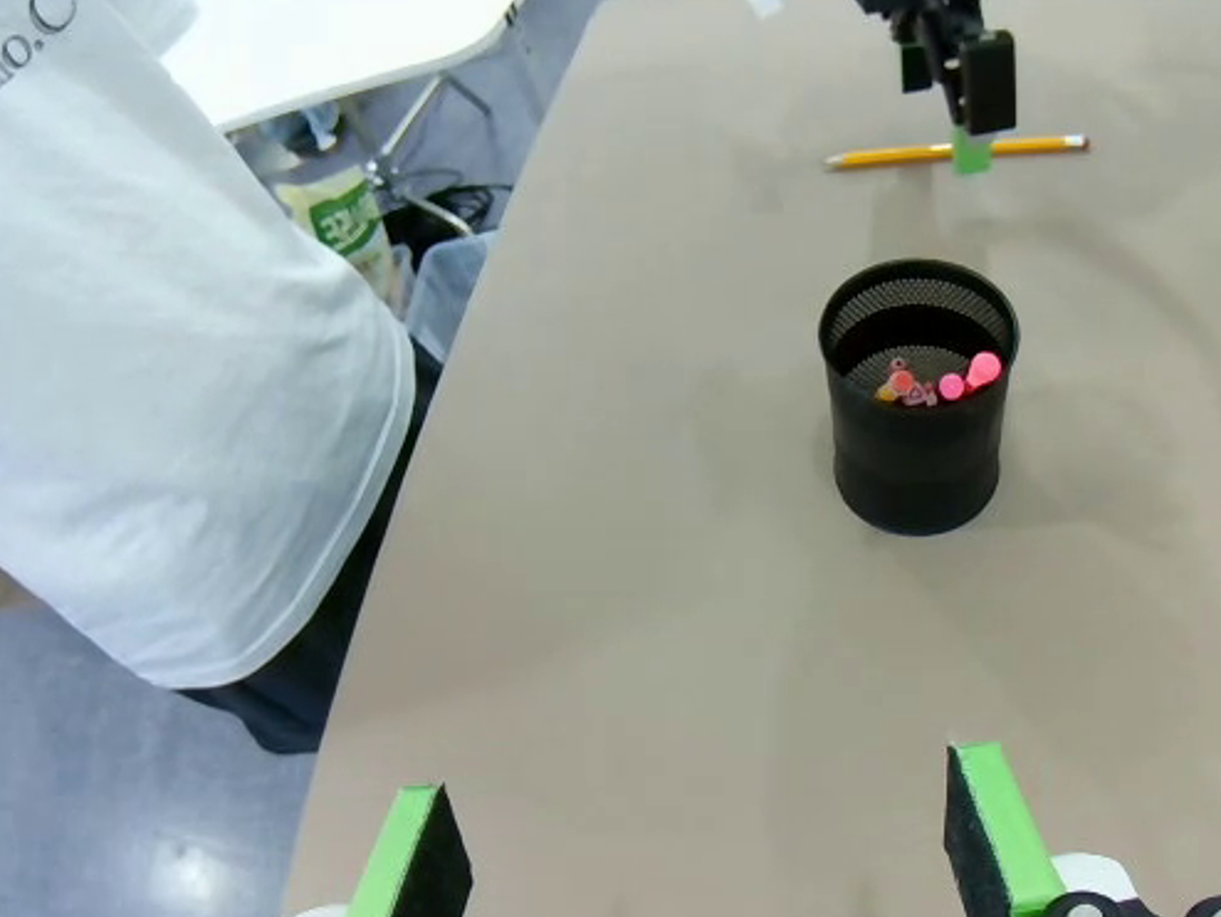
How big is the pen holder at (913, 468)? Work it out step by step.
Physical size: about 12.5 cm
Edges: (918, 260), (918, 532)
Size in pixels = 532 - 260 = 272 px
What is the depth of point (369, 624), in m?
0.46
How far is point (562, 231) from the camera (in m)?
0.58
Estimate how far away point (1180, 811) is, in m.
0.33
